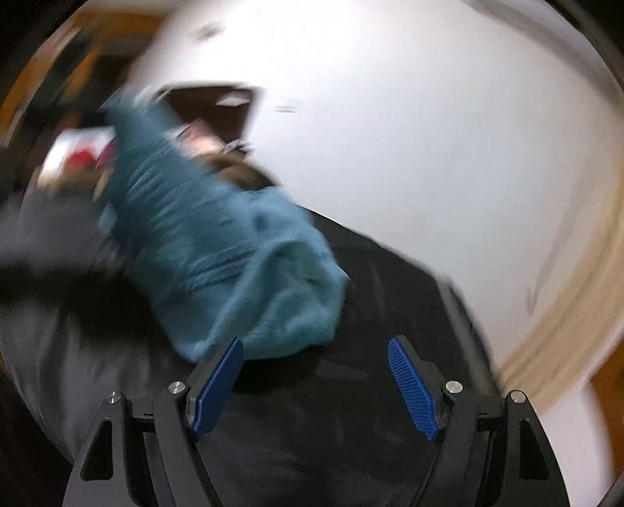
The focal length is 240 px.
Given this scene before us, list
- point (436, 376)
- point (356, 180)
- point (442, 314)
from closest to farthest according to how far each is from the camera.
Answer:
1. point (436, 376)
2. point (442, 314)
3. point (356, 180)

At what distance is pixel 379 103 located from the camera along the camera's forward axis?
2.878ft

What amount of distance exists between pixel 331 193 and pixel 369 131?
0.354 m

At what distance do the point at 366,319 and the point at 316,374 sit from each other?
134 millimetres

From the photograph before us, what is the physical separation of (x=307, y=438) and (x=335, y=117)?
1222 mm

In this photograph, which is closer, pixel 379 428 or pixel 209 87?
pixel 379 428

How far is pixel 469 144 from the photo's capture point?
753 millimetres

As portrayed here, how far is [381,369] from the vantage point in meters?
0.258

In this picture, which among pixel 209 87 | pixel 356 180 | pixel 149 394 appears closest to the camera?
pixel 149 394

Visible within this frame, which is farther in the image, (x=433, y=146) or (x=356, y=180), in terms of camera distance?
(x=356, y=180)

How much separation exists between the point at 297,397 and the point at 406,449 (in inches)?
4.77

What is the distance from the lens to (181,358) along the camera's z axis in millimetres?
179

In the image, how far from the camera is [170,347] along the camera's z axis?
0.182m

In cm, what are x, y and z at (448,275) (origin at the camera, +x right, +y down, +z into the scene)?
(60.2, 1.0, 95.6)

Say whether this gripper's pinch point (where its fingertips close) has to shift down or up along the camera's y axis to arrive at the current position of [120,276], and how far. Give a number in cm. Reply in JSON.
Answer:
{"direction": "up", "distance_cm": 3.2}

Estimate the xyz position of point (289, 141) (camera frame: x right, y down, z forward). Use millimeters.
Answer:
(-129, -695, 1137)

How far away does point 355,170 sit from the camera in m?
1.032

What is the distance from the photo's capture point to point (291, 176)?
1189 mm

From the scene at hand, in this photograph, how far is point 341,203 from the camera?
1.105 m

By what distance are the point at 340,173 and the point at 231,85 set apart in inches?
39.66

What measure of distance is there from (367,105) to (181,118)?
4.762 feet

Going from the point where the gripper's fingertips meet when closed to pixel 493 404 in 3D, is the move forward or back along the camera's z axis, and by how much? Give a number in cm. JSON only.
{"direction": "back", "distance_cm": 7.1}

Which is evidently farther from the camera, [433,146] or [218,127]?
[218,127]

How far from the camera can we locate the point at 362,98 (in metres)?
0.903

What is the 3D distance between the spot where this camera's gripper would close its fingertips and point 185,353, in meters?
0.124

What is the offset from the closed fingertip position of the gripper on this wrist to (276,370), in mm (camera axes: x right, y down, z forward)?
(-36, 55, 83)

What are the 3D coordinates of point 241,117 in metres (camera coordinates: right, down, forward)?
(-0.435, -0.938, 1.191)
